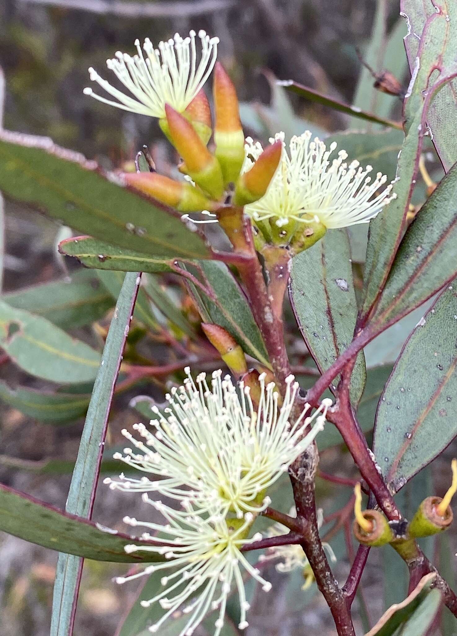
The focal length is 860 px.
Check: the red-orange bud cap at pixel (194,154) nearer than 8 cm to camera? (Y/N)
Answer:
N
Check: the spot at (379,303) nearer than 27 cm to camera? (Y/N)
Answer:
Y
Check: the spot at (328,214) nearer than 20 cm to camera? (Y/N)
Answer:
Y
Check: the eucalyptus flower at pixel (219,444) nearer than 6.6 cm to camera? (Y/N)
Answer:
N
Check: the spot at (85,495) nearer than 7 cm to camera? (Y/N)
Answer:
N
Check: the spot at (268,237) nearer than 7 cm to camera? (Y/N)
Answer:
N
